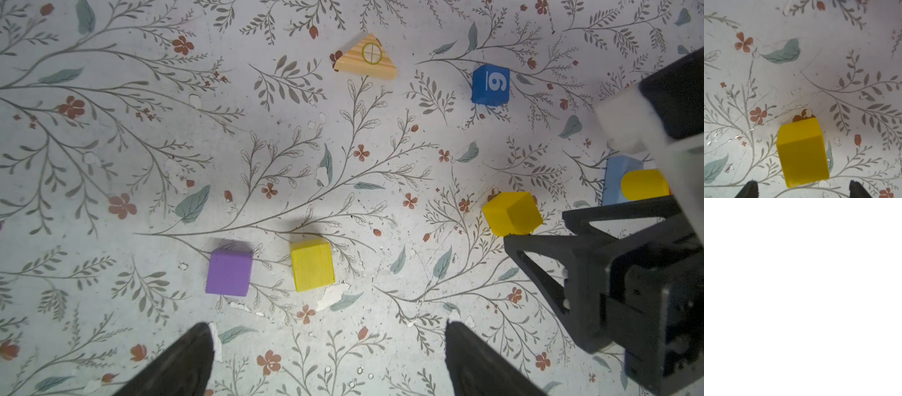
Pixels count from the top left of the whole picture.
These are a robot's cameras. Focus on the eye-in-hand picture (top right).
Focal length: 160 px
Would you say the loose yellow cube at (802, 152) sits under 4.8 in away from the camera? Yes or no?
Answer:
yes
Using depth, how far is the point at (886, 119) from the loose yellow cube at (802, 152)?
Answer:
approx. 3.1 in
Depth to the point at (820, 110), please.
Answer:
approx. 4.8 in
